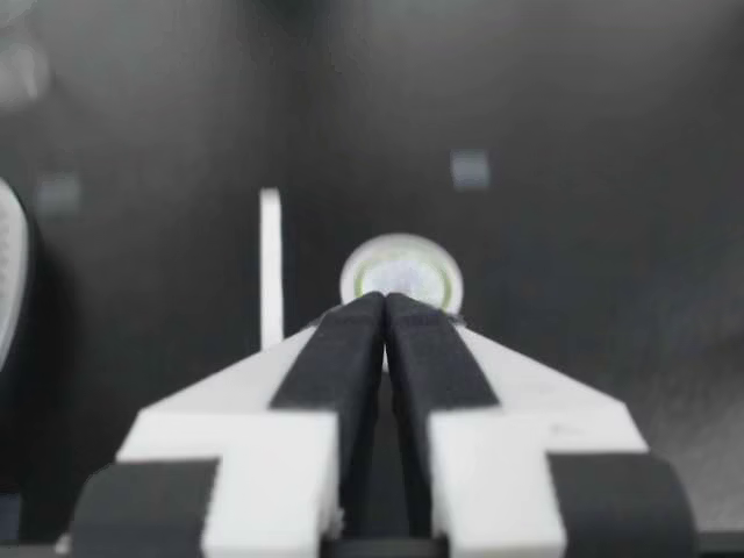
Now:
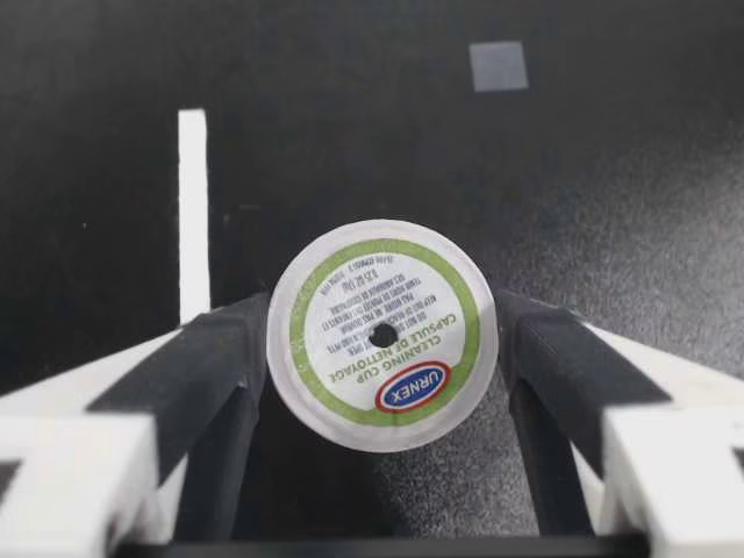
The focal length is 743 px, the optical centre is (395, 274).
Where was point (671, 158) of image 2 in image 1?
[587, 219]
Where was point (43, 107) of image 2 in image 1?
[173, 193]
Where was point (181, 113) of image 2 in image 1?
[263, 190]
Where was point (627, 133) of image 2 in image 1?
[556, 205]
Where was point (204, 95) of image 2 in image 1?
[277, 186]
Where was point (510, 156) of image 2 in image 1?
[479, 219]
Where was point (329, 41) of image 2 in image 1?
[359, 154]
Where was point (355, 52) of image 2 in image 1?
[375, 160]
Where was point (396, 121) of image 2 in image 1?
[403, 199]
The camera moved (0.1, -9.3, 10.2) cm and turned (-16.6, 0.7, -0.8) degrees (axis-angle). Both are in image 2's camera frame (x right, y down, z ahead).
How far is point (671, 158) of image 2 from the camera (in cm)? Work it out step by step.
Match in image 1: (587, 219)
Lens distortion: small
Without the rotation = (587, 219) rotated by (16.6, -0.7, 0.8) degrees = (592, -5)
Disparity in y = -5 - 158 = -163 px
Pixels from centre = -5 - 274 = -279 px
Depth = (focal length * move down - pixels from centre * move ahead) / disparity = (743 * (-9.3) - (-279) * 10.2) / (-163) = (-6909.9 - (-2845.8)) / (-163) = -4064.1 / (-163) = 24.9 cm
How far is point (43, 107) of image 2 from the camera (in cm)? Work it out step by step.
Match in image 1: (173, 193)
Lens distortion: small
Without the rotation = (173, 193) rotated by (16.6, -0.7, 0.8) degrees = (148, -43)
Disparity in y = -43 - 107 = -150 px
Pixels from centre = -43 - 274 = -317 px
Depth = (focal length * move down - pixels from centre * move ahead) / disparity = (743 * (-9.3) - (-317) * 10.2) / (-150) = (-6909.9 - (-3233.4)) / (-150) = -3676.5 / (-150) = 24.5 cm
